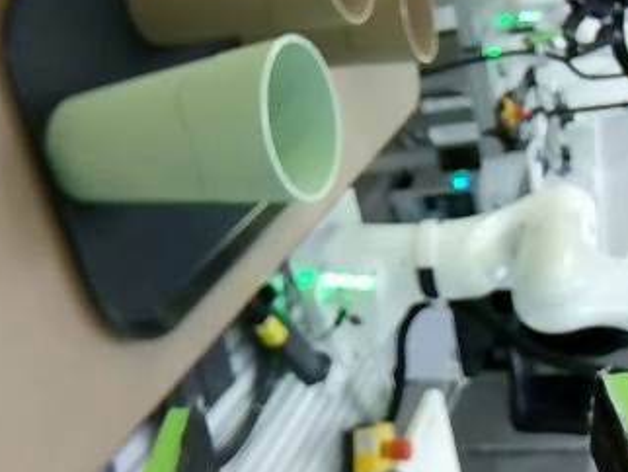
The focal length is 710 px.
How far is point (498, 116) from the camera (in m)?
2.308
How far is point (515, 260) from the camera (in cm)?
90.5
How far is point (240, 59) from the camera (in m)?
0.346
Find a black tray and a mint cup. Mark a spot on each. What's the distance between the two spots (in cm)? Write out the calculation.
Black tray: pixel (153, 260), depth ≈ 48.3 cm
Mint cup: pixel (238, 125), depth ≈ 32.9 cm
Offset across the image ≈ 12.4 cm
Depth offset = 48.3 - 32.9 = 15.4 cm
Straight-line distance = √(offset across the image² + depth offset²) = √(12.4² + 15.4²) = 19.8 cm
